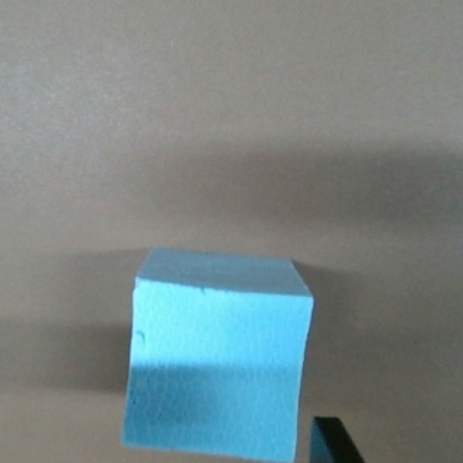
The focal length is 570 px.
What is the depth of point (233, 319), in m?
0.18
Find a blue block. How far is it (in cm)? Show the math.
Location: (220, 332)
Endpoints: (131, 343), (301, 363)
Apparent size = √((301 - 131)² + (363 - 343)²) = 171 px
Actual size ≈ 5.4 cm
Distance from the camera = focal length · actual size / apparent size = 570 · 5.4 / 171 = 18.0 cm
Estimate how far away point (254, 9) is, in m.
0.22
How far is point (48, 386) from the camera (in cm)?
25.2
